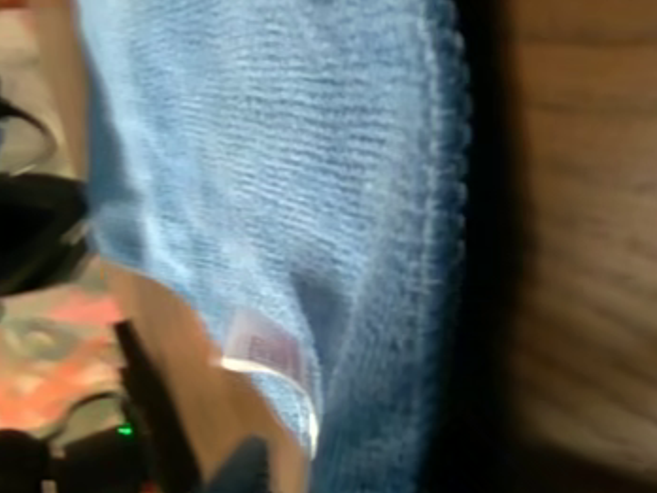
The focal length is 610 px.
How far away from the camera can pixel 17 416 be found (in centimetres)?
127.3

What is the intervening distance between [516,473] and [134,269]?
0.676ft

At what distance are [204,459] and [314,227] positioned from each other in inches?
12.69

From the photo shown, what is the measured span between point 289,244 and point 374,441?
4.5 cm

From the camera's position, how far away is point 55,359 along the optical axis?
4.192 feet

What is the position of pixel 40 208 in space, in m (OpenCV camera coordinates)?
(-0.141, -0.018, 0.300)

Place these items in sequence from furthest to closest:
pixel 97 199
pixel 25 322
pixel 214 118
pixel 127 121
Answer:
pixel 25 322 → pixel 97 199 → pixel 127 121 → pixel 214 118

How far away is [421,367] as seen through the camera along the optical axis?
0.070 metres

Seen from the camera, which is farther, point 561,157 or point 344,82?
point 344,82

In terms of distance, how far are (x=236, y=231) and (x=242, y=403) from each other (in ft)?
0.348

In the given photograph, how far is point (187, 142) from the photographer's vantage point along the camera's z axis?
156 millimetres

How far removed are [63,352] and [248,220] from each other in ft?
4.248

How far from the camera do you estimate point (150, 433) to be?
47.4 centimetres

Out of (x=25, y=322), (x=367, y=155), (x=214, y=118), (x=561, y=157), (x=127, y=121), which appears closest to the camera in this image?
(x=561, y=157)

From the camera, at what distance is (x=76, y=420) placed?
540 millimetres

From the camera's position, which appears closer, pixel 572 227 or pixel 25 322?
pixel 572 227

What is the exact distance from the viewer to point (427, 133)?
0.208 feet

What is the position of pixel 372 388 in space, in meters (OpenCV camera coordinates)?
(0.006, 0.018, 0.076)

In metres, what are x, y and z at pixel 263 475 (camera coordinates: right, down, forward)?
(-0.009, 0.031, 0.083)

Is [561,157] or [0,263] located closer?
[561,157]

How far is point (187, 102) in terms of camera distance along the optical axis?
0.147m

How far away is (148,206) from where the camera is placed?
21.8 centimetres
